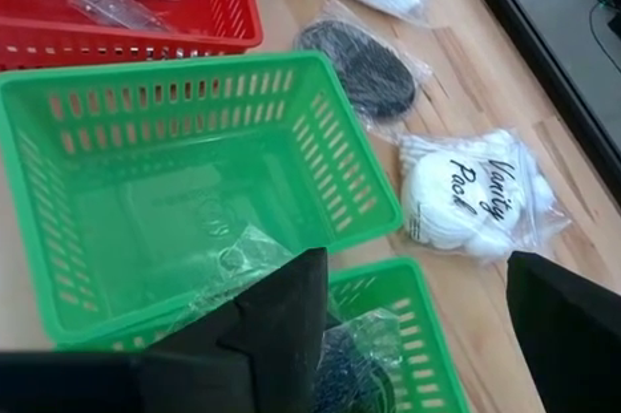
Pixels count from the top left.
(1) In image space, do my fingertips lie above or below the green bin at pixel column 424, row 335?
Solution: Above.
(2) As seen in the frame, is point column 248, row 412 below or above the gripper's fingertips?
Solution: Below.
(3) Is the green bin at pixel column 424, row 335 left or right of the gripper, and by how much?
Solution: Right by 1.3 cm.
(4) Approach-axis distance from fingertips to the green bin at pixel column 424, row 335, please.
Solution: 7.4 cm.
